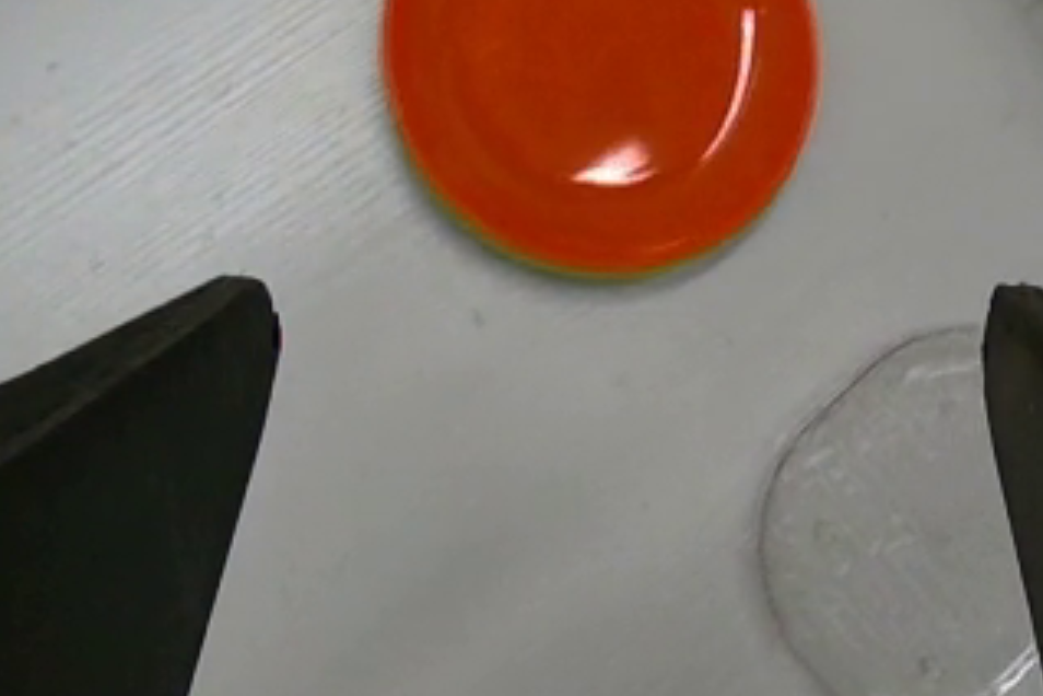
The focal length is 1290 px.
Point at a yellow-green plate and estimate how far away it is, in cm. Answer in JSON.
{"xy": [588, 264], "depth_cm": 42.9}
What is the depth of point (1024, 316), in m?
0.133
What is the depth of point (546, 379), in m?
0.445
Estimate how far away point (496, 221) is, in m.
0.424
